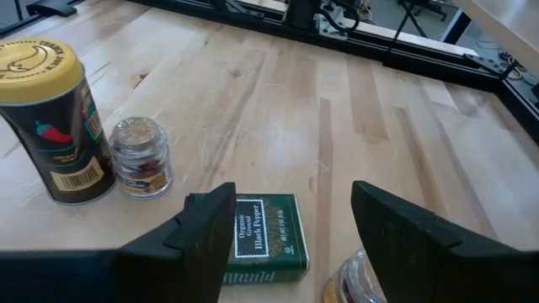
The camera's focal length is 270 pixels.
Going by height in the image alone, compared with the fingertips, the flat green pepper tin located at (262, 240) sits lower.
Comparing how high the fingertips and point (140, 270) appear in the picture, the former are higher.
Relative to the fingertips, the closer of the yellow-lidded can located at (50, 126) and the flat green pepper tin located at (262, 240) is the flat green pepper tin.
